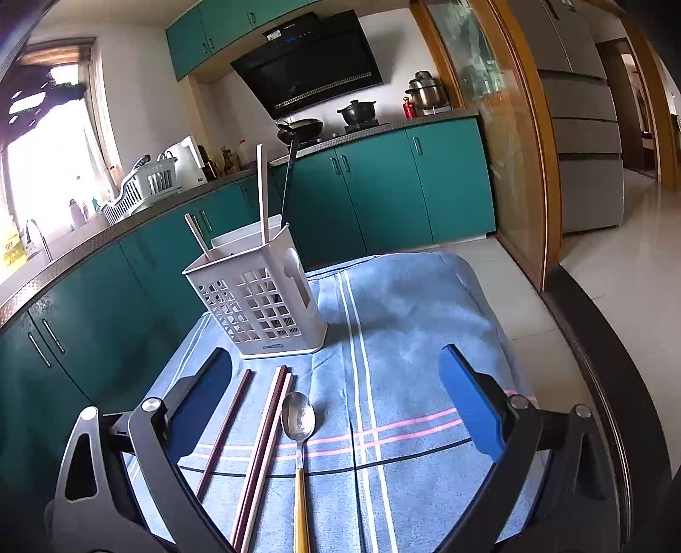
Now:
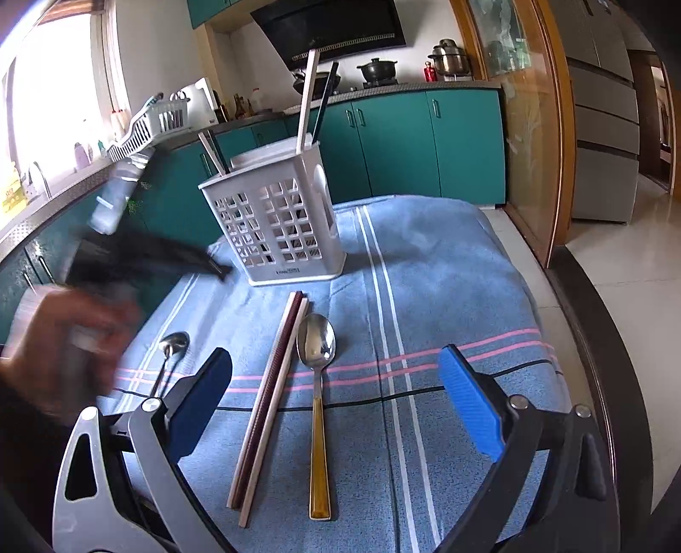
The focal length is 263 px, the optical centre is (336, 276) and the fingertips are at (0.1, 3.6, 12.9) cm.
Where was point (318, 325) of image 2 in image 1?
[298, 402]
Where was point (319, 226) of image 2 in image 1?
[294, 308]
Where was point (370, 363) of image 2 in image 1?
[345, 436]
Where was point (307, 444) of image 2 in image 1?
[291, 506]
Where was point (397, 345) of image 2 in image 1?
[370, 418]
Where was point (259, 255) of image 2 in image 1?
[245, 333]
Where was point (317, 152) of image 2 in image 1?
[287, 234]
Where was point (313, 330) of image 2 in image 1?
[293, 407]
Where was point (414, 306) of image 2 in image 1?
[388, 378]
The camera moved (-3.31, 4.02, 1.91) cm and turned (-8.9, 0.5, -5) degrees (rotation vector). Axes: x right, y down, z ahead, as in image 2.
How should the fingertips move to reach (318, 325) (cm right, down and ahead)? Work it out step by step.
In image 1: (298, 402)
Lens distortion: too large to triangulate
Estimated depth ≈ 23.8 cm
Right of the camera = (x - centre x) * depth / focal length = (318 - 336) * 23.8 / 263 = -1.6 cm
Down from the camera = (y - centre y) * depth / focal length = (325 - 276) * 23.8 / 263 = 4.4 cm
Offset = (right, down, depth) - fingertips = (-1.6, 4.4, 23.8) - (0.1, 3.6, 12.9) = (-1.7, 0.8, 10.9) cm
Would the fingertips close on that exact spot? no
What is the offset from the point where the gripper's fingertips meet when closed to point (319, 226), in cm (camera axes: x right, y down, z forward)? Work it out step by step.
In image 1: (294, 308)
Lens distortion: small
Corrected for the turn = (294, 308) rotated by (8.9, -0.5, 5) degrees = (291, 263)
Shift in y = 263 - 226 = 37 px
Pixels from centre = 263 - 276 = -13 px
Depth = (focal length * move down - pixels from centre * move ahead) / shift = (263 * 4.02 - (-13) * 1.91) / 37 = (1057.26 - (-24.83)) / 37 = 1082.09 / 37 = 29.2 cm
Right of the camera = (x - centre x) * depth / focal length = (319 - 336) * 29.2 / 263 = -1.9 cm
Down from the camera = (y - centre y) * depth / focal length = (226 - 276) * 29.2 / 263 = -5.6 cm
Offset = (right, down, depth) - fingertips = (-1.9, -5.6, 29.2) - (0.1, 3.6, 12.9) = (-2.0, -9.2, 16.3) cm
Would the fingertips close on that exact spot? no
